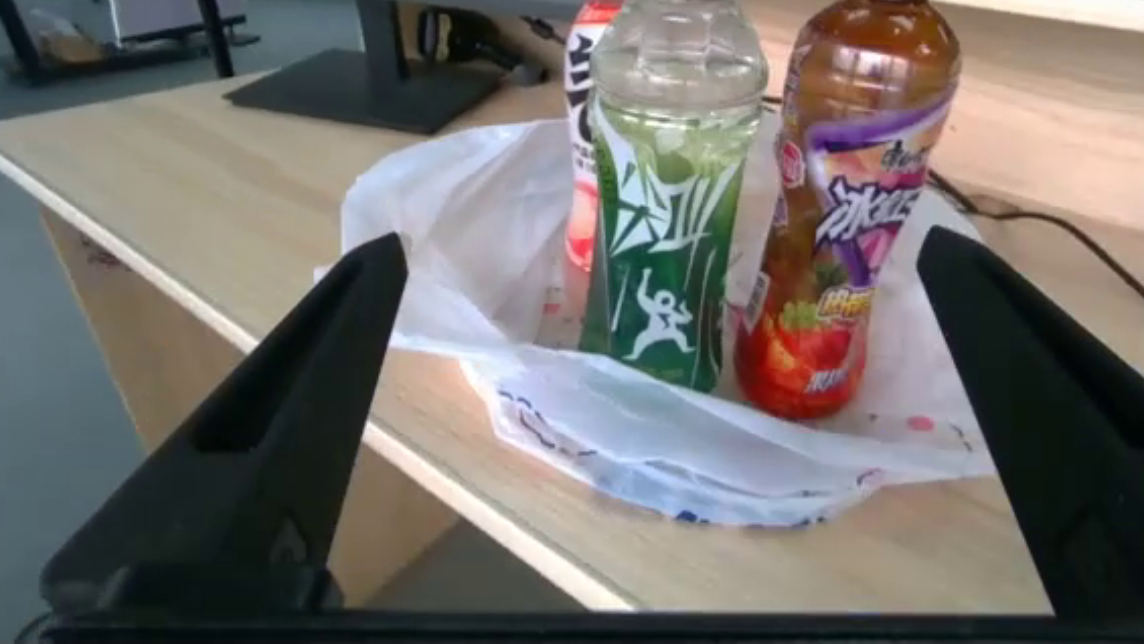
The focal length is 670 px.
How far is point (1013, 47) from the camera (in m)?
0.51
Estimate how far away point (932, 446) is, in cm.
26.7
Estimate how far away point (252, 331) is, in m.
0.35
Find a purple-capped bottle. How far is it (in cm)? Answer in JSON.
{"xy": [875, 53], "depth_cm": 21.7}
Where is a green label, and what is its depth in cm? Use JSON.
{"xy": [669, 158], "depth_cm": 22.1}
